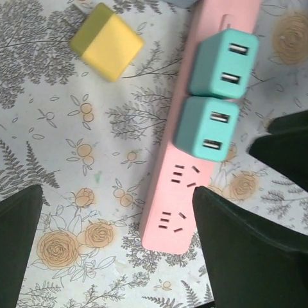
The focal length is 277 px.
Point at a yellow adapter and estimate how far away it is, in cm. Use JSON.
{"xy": [107, 42], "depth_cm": 20.4}
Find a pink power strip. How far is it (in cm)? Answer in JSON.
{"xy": [170, 205], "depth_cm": 23.5}
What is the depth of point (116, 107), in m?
0.241
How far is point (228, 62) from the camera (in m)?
0.170
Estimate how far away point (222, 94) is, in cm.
17.5
